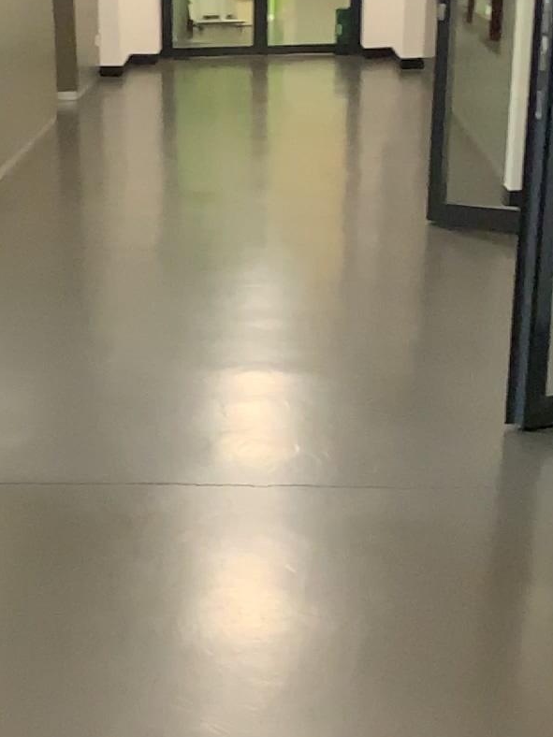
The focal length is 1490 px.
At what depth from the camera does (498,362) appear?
16.3 feet

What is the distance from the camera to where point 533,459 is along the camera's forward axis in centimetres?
417

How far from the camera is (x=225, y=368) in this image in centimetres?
495

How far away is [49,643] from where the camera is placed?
315cm

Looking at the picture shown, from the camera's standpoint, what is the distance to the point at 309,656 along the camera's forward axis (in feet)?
10.2

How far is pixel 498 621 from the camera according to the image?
10.7 feet

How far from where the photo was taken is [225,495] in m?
3.94

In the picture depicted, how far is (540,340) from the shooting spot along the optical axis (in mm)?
4441
